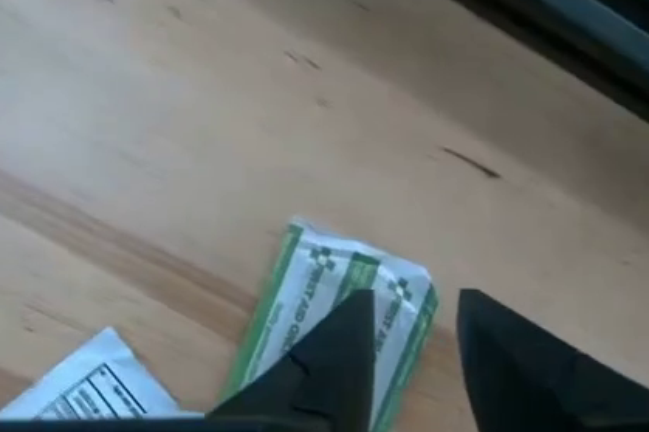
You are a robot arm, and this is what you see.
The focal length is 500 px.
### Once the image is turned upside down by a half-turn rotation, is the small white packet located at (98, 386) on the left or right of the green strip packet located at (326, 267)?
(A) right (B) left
A

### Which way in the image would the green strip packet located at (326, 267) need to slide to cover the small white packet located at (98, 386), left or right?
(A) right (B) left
B

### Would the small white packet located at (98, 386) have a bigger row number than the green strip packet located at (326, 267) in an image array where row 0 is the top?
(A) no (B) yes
B

